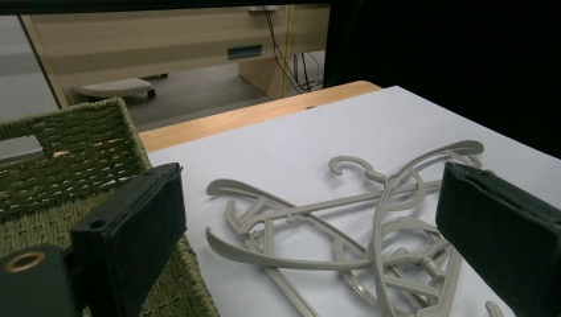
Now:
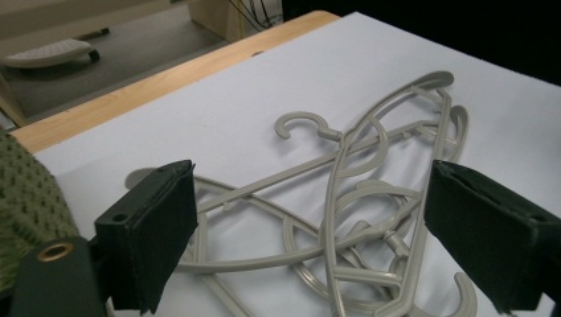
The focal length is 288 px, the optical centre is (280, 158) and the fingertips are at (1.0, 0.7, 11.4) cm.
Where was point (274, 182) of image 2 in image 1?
[328, 207]
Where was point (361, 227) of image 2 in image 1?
[402, 252]
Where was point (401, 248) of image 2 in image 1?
[439, 271]
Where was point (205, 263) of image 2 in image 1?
[272, 258]
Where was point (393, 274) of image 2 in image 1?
[433, 287]
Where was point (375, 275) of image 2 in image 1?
[417, 285]
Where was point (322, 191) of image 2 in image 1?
[367, 221]
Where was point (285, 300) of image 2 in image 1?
[335, 302]
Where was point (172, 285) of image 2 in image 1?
[239, 275]
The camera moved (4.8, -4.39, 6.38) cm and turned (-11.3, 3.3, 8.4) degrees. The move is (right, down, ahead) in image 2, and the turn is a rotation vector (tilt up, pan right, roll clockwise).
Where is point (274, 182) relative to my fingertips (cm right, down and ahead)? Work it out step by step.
Same point in image 1: (328, 207)
Lens distortion: small
With the camera's turn undone = (328, 207) rotated by (11.3, -3.3, -8.4) degrees = (313, 144)
Shift in x = 313 - 274 = 39 px
Pixels from centre = 313 - 280 = 33 px
Depth = (focal length × move right - pixels from centre × move ahead) / shift = (288 × 4.8 - 33 × 6.38) / 39 = (1382.4 - 210.54) / 39 = 1171.86 / 39 = 30.0 cm
Right of the camera = (x - centre x) × depth / focal length = (274 - 280) × 30.0 / 288 = -0.6 cm
Down from the camera = (y - centre y) × depth / focal length = (182 - 158) × 30.0 / 288 = 2.5 cm
From the fingertips = (right, down, depth) - fingertips = (-0.6, 2.5, 30.0) - (1.0, 0.7, 11.4) = (-1.6, 1.8, 18.6) cm
Between the fingers? no
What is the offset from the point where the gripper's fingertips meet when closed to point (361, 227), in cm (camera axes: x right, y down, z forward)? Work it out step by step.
Same point in image 1: (402, 252)
Lens distortion: small
With the camera's turn undone = (402, 252) rotated by (11.3, -3.3, -8.4) degrees = (386, 175)
Shift in y = 175 - 227 = -52 px
Pixels from centre = 175 - 158 = 17 px
Depth = (focal length × move down - pixels from centre × move ahead) / shift = (288 × (-4.39) - 17 × 6.38) / (-52) = (-1264.32 - 108.46) / (-52) = -1372.78 / (-52) = 26.4 cm
Right of the camera = (x - centre x) × depth / focal length = (361 - 280) × 26.4 / 288 = 7.4 cm
Down from the camera = (y - centre y) × depth / focal length = (227 - 158) × 26.4 / 288 = 6.3 cm
From the fingertips = (right, down, depth) - fingertips = (7.4, 6.3, 26.4) - (1.0, 0.7, 11.4) = (6.4, 5.6, 15.0) cm
Between the fingers? no
